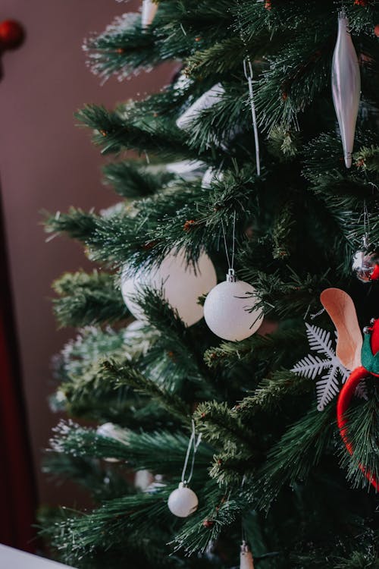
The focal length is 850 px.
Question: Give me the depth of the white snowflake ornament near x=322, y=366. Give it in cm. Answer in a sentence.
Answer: The camera is separated from the white snowflake ornament near x=322, y=366 by 86.4 centimeters.

